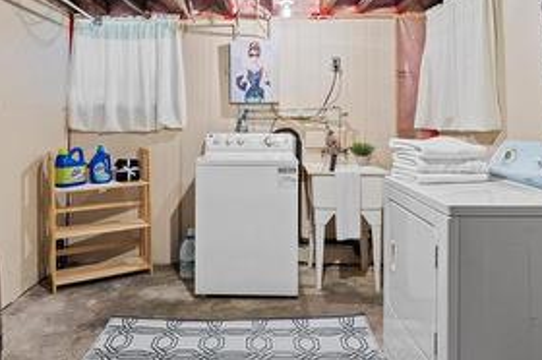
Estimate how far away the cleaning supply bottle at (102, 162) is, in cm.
347.7
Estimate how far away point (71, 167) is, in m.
3.305
